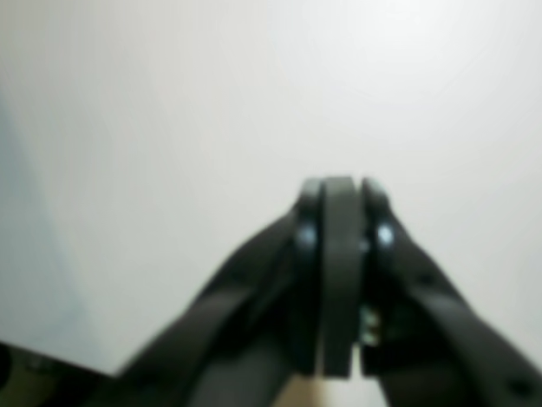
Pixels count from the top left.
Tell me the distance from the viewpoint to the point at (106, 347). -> About 7.3 in.
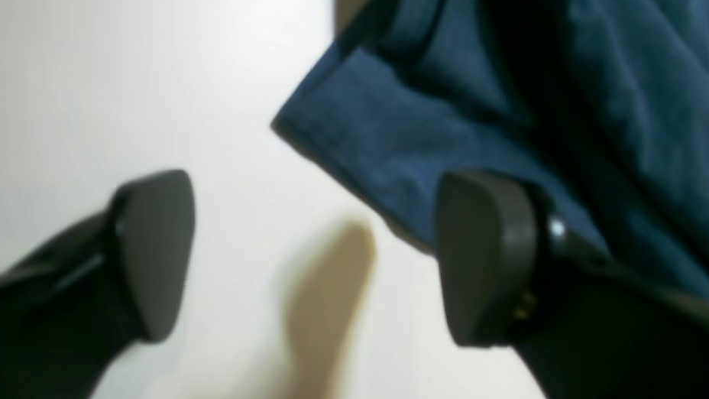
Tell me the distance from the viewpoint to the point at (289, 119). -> About 5.2 in.
